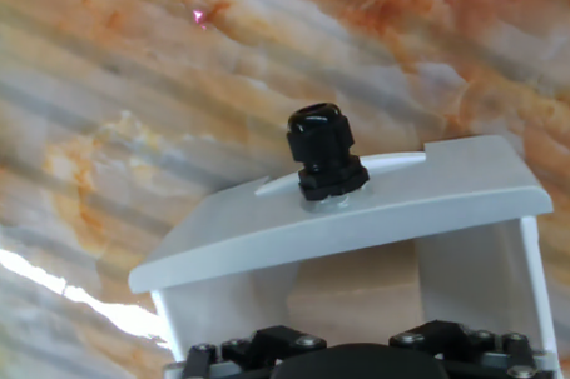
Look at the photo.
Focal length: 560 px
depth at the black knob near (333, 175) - 21.9 cm
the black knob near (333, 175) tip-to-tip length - 3.5 cm
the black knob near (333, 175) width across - 2.3 cm
